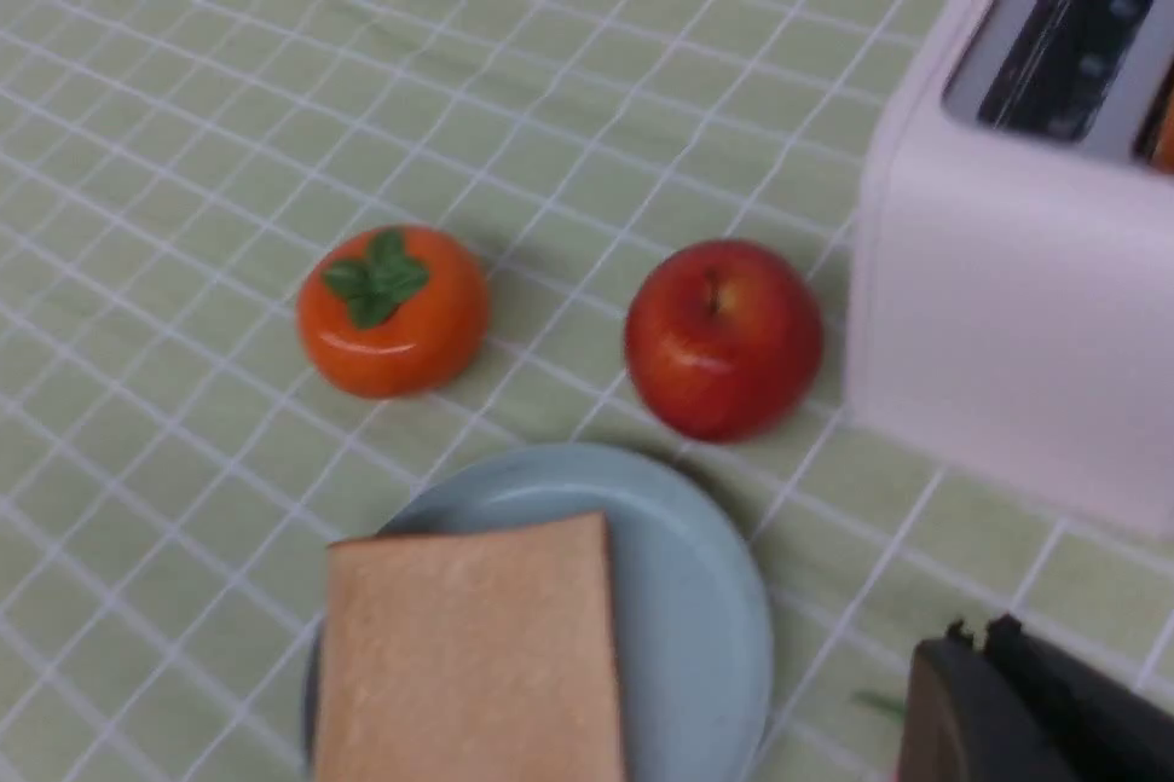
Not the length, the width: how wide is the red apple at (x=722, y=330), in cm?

7.9

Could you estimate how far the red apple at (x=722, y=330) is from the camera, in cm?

41.9

